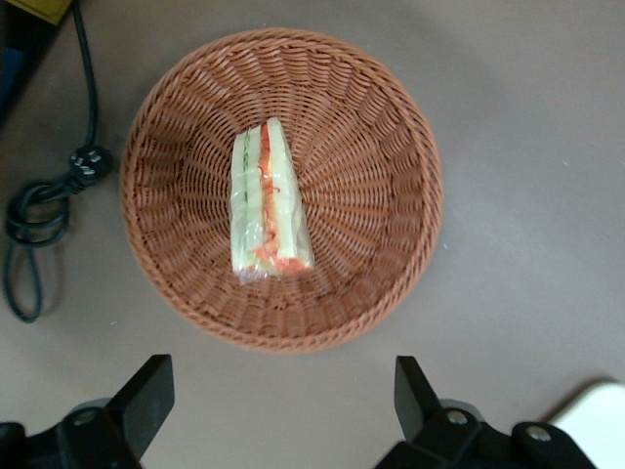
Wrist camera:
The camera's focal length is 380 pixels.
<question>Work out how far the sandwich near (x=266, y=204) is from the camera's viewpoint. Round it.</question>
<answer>29cm</answer>
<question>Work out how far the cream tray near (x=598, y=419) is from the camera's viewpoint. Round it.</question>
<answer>42cm</answer>
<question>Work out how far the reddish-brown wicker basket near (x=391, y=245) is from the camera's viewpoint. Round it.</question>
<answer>37cm</answer>
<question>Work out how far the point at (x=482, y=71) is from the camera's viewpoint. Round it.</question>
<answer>36cm</answer>
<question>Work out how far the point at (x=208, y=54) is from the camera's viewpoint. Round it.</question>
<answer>32cm</answer>
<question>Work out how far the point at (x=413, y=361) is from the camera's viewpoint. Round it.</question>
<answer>14cm</answer>
